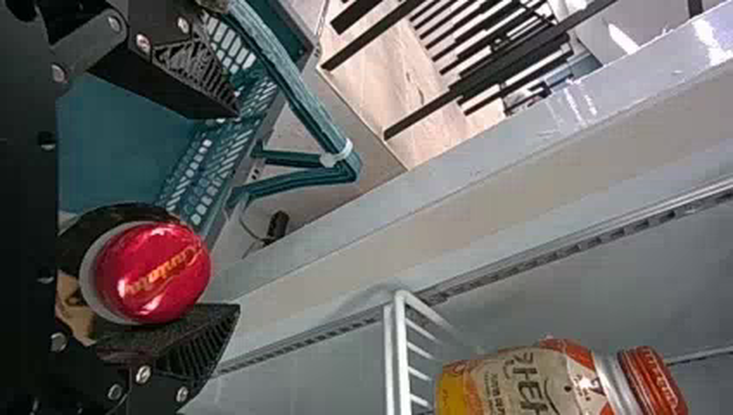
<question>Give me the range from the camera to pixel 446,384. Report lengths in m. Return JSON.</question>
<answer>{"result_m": 0.244}</answer>
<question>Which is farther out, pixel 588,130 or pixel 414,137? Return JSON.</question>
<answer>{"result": "pixel 414,137"}</answer>
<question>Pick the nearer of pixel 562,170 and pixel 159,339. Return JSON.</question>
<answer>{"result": "pixel 159,339"}</answer>
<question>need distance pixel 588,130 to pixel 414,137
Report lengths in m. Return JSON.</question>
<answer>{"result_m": 1.116}</answer>
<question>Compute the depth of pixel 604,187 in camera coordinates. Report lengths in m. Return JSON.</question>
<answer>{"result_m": 0.217}</answer>
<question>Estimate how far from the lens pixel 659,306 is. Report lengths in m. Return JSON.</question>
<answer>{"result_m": 0.314}</answer>
